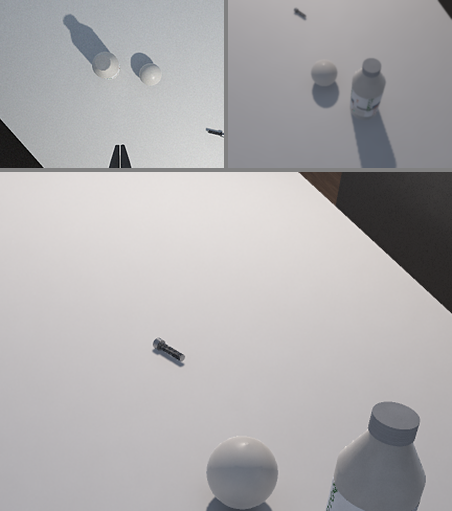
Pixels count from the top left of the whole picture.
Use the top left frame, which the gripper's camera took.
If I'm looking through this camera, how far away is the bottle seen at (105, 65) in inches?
14.1 inches.
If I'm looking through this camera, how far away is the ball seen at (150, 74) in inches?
17.3 inches.
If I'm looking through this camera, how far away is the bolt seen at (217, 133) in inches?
18.9 inches.
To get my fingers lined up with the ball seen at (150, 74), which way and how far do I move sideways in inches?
2.9 inches to the right.
